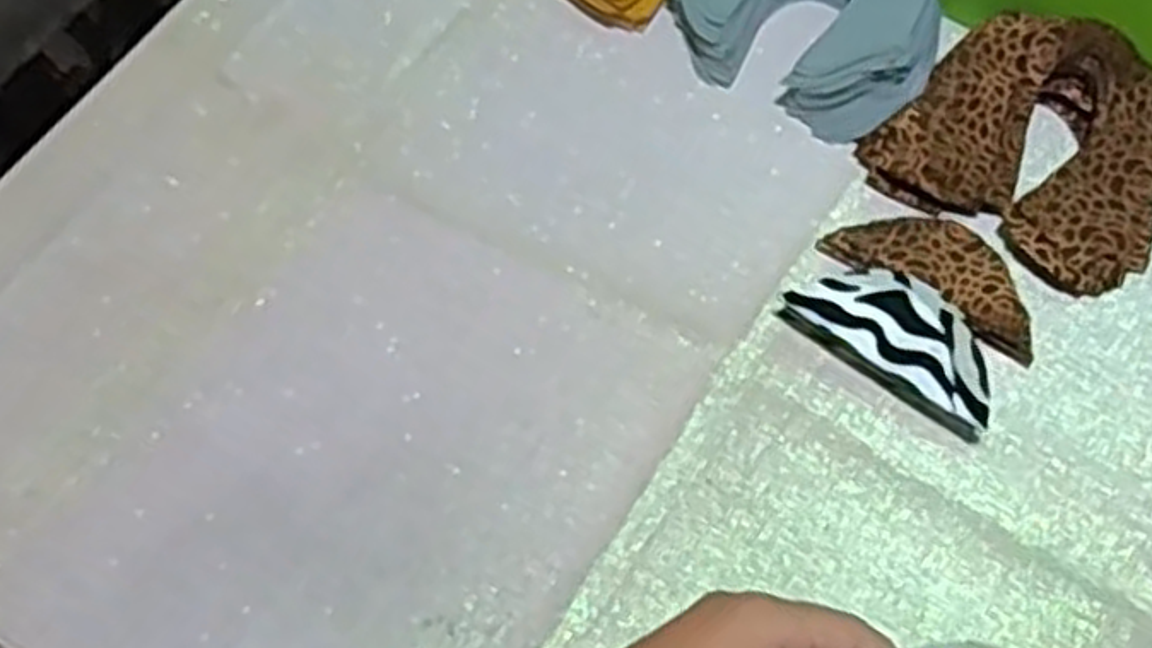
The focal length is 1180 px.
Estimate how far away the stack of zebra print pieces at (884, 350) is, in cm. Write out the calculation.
Endpoints: (783, 293), (988, 427)
True size ≈ 13.2 cm
Size in pixels = √((988 − 783)² + (427 − 293)²) = 245 px
Distance from the camera = focal length × true size / size in pixels = 1180 × 13.2 / 245 = 63.6 cm
